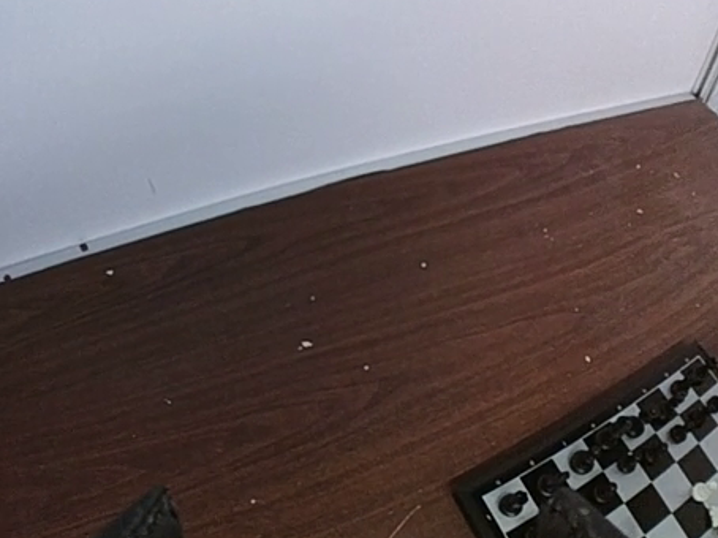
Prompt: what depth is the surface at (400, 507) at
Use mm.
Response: 371 millimetres

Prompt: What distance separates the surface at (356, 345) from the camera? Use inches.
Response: 17.9 inches

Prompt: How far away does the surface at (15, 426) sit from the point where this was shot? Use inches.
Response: 15.3 inches

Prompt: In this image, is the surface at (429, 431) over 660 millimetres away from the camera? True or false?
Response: false

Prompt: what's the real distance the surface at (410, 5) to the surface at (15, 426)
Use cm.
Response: 53.6 centimetres

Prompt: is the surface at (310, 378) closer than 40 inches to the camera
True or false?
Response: true

